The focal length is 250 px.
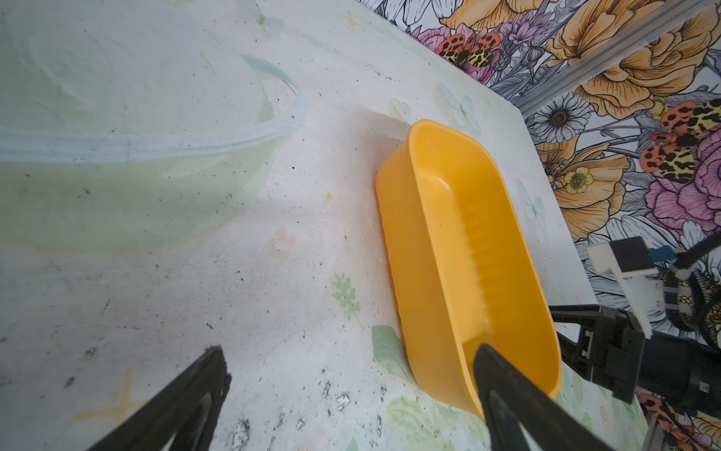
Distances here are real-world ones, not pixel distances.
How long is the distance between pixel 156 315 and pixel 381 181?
20.2 centimetres

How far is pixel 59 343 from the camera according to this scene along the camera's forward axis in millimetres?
119

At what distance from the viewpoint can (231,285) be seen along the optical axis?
167 mm

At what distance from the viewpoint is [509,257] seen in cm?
29.8

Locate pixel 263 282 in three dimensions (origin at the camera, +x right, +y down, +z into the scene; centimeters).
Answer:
(-6.4, 4.2, 17.9)

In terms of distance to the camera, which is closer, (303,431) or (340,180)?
(303,431)

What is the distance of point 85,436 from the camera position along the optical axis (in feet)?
0.38

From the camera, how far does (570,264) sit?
557 millimetres

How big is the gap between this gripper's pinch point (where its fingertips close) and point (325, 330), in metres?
0.10

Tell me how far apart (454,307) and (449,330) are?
12.3cm

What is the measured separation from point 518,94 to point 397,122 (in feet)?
1.95

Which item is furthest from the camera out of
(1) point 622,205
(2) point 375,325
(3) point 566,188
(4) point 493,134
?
(3) point 566,188

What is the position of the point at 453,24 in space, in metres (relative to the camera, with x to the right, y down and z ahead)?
(0.189, -0.348, 0.480)

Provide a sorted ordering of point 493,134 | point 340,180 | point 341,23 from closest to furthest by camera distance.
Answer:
point 340,180 → point 341,23 → point 493,134

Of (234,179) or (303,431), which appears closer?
(303,431)

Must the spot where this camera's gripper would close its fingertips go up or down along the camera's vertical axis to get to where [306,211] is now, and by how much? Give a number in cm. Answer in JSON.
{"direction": "up", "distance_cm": 5.7}

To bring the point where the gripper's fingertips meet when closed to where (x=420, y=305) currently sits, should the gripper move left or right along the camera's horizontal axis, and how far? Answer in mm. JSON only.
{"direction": "right", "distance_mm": 54}

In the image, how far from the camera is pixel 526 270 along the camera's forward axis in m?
0.28

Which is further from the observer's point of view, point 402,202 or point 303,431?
point 402,202

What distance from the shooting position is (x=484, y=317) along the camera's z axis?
307 millimetres

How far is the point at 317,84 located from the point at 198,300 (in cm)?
22.7

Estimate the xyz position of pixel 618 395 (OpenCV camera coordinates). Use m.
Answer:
(0.269, 0.168, 0.257)

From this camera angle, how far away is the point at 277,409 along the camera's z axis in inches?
6.30

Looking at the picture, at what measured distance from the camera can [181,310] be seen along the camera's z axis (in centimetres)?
14.9

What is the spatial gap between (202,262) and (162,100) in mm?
113

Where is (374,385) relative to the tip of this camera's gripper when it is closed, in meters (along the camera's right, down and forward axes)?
(0.016, 0.074, 0.108)

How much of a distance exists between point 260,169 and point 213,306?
0.10 m
